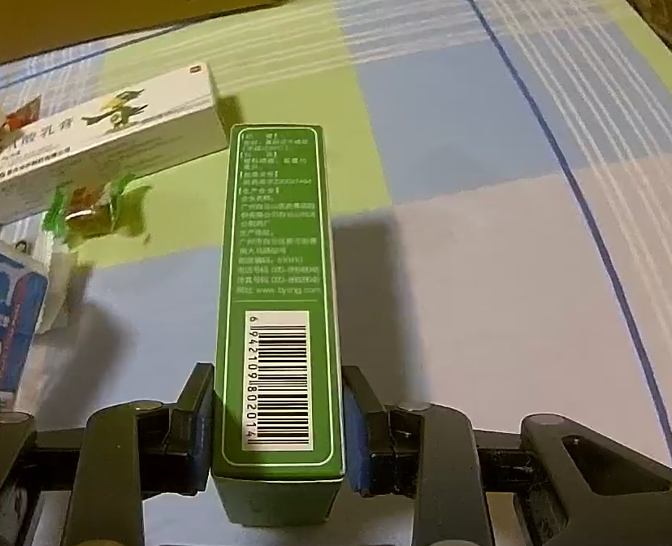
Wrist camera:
Is pixel x=96, y=368 farther from the camera than pixel x=219, y=530, or is it the other way around?
pixel x=96, y=368

In this picture, how far from the camera is pixel x=648, y=334?
approx. 0.20 m

How much distance separates the camera from pixel x=459, y=470?
approx. 0.08 m

Estimate the camera's range to pixel x=175, y=318.
approx. 0.23 m

